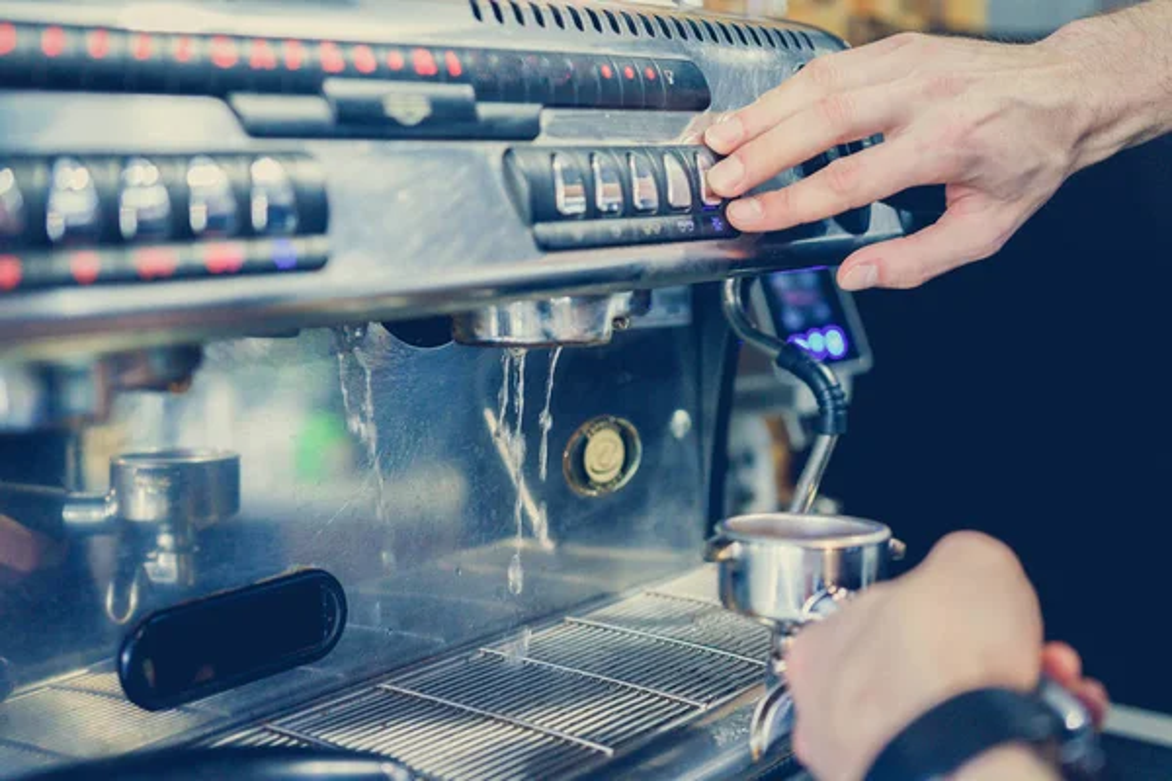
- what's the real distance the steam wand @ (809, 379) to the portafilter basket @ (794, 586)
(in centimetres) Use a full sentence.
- Between the steam wand @ (809, 379) and the portafilter basket @ (794, 586), the distance is 21.2 centimetres.
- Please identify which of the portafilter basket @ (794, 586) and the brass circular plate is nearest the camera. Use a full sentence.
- Between the portafilter basket @ (794, 586) and the brass circular plate, the lens is nearest to the portafilter basket.
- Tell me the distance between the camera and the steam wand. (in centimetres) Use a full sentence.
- The range from the camera to the steam wand is 100.6 centimetres.
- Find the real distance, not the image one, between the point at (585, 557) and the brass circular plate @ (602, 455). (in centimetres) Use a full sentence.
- The segment joining the point at (585, 557) and the brass circular plate @ (602, 455) has a length of 5.8 centimetres.
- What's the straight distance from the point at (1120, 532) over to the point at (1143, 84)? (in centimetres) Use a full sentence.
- Measured point to point, the point at (1120, 532) and the point at (1143, 84) are 34.5 centimetres apart.
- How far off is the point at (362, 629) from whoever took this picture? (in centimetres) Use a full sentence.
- Measured from the camera, the point at (362, 629) is 93.8 centimetres away.
